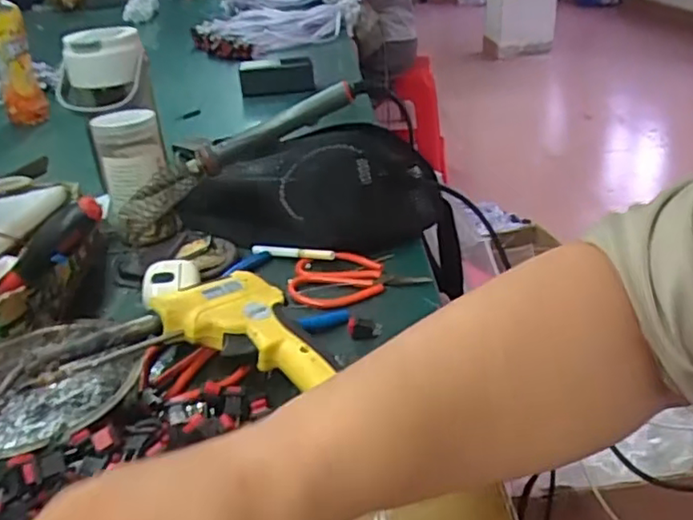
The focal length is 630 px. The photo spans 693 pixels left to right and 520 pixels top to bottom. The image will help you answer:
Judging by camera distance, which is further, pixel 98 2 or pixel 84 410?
pixel 98 2

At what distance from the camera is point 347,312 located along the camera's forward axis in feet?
1.605

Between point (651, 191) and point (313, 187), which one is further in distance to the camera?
point (651, 191)

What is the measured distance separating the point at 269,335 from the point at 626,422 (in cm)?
21.8

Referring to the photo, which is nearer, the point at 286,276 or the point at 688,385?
the point at 688,385

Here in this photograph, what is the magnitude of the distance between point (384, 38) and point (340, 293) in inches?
66.10

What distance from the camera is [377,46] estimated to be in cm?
202.9

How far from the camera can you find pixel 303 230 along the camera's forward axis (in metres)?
0.574

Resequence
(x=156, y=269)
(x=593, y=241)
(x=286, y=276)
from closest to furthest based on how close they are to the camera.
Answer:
(x=593, y=241) < (x=156, y=269) < (x=286, y=276)

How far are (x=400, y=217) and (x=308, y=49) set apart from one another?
2.872ft

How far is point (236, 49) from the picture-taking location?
130.4 cm

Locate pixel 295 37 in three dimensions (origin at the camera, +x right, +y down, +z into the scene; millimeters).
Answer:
(-116, -504, 1410)

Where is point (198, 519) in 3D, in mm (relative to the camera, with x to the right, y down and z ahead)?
(-45, 78, 191)

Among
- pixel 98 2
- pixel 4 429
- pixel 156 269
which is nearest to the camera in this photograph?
pixel 4 429

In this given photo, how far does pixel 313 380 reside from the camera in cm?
40.3

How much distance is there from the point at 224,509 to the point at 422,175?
460 mm

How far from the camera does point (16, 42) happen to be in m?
0.940

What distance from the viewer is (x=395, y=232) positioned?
0.591m

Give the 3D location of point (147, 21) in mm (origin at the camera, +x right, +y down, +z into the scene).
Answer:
(-571, -683, 1776)

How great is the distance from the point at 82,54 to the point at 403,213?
14.31 inches

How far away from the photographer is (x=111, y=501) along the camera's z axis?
191 millimetres

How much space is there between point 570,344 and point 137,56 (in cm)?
52.6

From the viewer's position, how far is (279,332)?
0.422m
